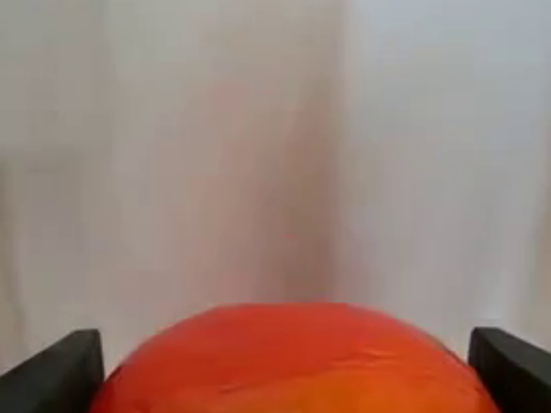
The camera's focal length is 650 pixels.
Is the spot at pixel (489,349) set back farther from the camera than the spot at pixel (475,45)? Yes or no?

No

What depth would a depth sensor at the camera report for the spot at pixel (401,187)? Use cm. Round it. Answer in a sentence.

It's about 14 cm away.

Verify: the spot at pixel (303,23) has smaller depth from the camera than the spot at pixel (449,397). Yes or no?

No

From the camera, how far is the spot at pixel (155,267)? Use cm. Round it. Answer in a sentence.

I'd say 14 cm.

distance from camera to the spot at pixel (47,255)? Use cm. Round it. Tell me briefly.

Looks like 13 cm.

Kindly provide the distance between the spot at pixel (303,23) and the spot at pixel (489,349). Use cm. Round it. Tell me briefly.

Approximately 6 cm.

